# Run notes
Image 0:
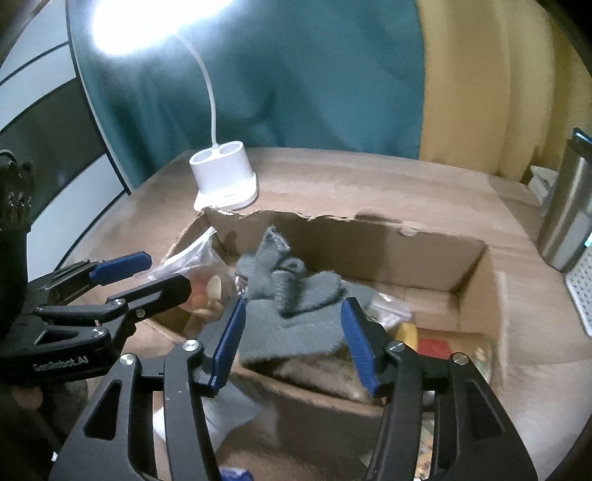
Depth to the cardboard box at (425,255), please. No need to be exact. about 0.16 m
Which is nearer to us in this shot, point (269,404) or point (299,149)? point (269,404)
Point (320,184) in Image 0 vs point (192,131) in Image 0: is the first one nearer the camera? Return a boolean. true
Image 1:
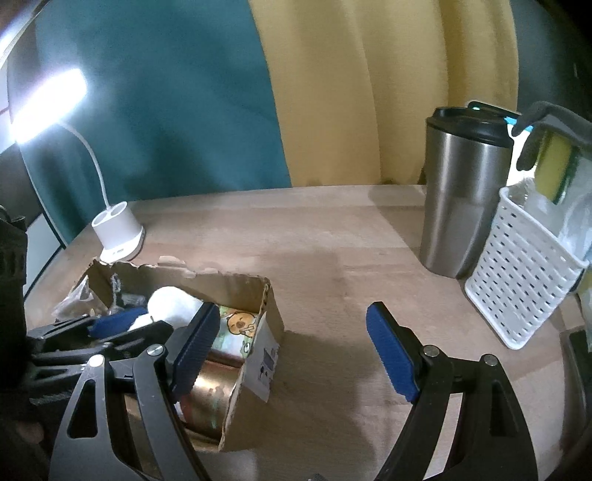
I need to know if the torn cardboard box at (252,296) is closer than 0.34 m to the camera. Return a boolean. true
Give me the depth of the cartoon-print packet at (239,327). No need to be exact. about 0.17 m
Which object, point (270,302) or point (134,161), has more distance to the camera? point (134,161)
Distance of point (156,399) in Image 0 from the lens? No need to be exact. about 0.15 m
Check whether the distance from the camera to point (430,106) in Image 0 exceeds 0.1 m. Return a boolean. true
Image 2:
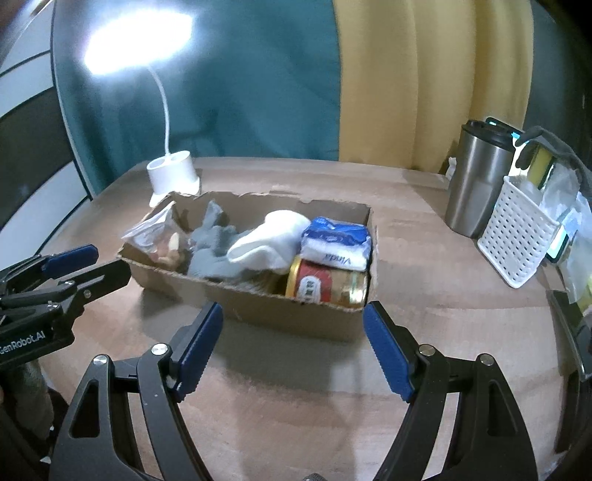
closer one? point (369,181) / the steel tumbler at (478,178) the steel tumbler at (478,178)
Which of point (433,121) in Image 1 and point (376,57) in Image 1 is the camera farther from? point (376,57) in Image 1
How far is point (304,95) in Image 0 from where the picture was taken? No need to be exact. about 0.35 m
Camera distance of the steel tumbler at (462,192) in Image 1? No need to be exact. about 0.15 m
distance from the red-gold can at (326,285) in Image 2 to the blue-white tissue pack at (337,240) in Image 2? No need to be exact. about 0.04 m
